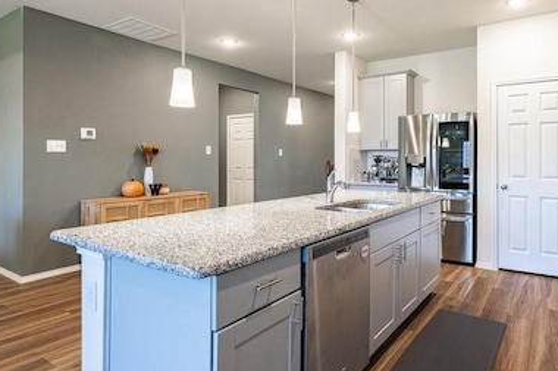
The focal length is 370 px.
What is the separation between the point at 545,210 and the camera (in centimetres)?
337

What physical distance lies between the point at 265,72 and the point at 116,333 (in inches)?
207

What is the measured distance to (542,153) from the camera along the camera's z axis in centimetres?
334

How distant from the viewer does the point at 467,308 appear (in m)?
2.87

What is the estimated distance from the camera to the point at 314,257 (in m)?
1.62

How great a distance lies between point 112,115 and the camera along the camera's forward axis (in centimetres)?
452

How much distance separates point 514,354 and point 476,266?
183cm

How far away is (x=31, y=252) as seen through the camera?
4086 millimetres

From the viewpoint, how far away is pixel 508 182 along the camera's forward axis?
358 centimetres

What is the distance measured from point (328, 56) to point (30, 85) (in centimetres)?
340

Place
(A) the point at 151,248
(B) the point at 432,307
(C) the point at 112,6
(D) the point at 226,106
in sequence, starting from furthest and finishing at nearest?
(D) the point at 226,106, (C) the point at 112,6, (B) the point at 432,307, (A) the point at 151,248

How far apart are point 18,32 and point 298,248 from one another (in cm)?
387

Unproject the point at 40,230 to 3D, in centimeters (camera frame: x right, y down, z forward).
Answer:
(-228, 41, 411)

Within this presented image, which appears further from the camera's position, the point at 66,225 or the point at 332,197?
the point at 66,225

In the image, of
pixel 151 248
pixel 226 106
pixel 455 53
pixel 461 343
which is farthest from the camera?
pixel 226 106

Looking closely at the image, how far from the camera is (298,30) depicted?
4.05 metres

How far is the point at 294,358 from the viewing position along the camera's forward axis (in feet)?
5.16

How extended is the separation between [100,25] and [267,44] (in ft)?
6.05

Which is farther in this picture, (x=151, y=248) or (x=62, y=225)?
(x=62, y=225)

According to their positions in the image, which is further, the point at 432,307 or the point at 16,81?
the point at 16,81

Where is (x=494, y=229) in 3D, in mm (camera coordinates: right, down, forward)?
(2292, 463, 3712)

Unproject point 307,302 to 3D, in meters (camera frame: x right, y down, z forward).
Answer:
(0.14, 0.48, 1.61)

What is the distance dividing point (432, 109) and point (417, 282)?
9.44ft
